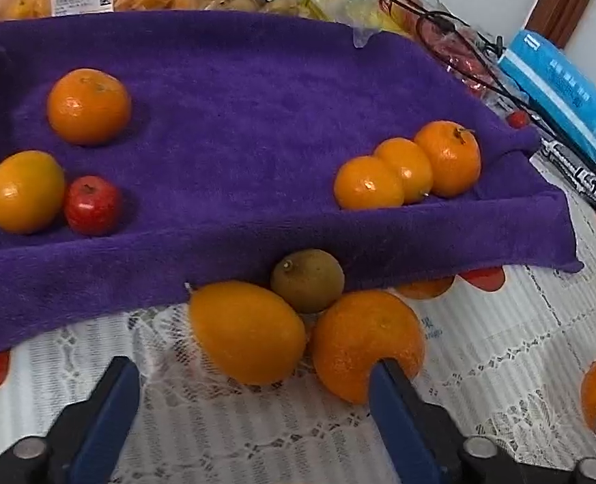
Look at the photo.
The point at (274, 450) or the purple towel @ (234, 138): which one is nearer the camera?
the point at (274, 450)

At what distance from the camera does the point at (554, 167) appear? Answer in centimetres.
about 34.8 cm

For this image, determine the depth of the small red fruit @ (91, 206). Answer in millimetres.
about 147 mm

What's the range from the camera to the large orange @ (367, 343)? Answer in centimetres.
about 13.4 cm

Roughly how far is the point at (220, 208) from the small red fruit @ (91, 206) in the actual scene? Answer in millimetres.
about 60 mm

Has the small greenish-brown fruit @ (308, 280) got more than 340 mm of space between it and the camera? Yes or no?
no

